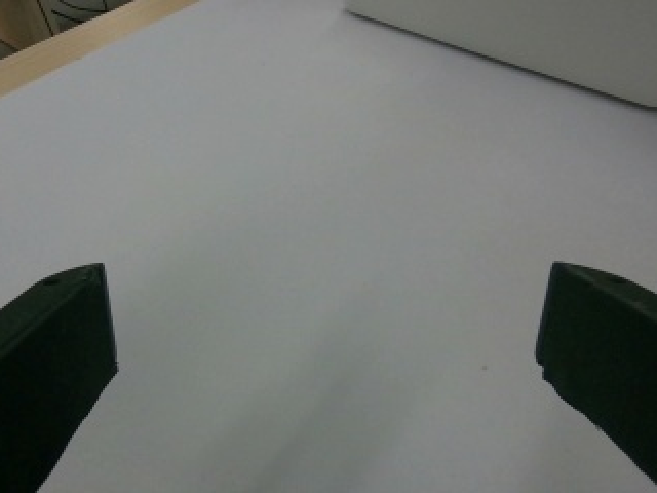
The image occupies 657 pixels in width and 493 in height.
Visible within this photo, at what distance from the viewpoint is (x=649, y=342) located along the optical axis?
75 mm

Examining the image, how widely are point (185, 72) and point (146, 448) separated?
0.892 ft

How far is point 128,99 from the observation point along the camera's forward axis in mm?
306

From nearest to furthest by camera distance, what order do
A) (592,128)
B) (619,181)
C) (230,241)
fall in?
(230,241), (619,181), (592,128)

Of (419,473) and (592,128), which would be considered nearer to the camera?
(419,473)

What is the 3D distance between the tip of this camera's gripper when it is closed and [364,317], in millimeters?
97

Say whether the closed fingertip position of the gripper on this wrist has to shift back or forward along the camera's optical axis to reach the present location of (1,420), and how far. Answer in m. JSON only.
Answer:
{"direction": "back", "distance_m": 0.057}

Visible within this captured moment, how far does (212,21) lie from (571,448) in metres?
0.398

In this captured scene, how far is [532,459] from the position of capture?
17.2 centimetres

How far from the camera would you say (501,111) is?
1.024 ft

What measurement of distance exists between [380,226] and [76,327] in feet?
0.604

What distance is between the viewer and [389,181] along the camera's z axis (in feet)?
0.868

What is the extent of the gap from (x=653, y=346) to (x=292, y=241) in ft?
0.568

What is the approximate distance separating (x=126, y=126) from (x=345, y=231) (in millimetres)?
168

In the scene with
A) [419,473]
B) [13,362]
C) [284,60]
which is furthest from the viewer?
[284,60]

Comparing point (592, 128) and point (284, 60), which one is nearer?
point (592, 128)

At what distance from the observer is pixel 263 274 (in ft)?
0.713

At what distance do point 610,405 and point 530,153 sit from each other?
23.2 centimetres

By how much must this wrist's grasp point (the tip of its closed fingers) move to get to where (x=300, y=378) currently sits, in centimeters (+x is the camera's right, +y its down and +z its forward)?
(-1.1, 4.7, 7.1)

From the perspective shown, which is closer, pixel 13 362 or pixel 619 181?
pixel 13 362

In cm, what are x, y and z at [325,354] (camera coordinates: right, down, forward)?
(-0.2, 4.6, 19.3)

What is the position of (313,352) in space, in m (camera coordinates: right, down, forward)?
(-0.007, 0.046, 0.193)

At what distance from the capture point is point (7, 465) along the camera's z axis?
0.189 feet

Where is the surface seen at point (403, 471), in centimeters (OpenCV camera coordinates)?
(2.7, 8.2, 16.5)

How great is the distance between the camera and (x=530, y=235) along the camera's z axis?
243 mm

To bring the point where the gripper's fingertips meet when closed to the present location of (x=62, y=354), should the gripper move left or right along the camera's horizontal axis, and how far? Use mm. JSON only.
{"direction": "left", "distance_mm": 43}

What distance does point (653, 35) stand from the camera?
277mm
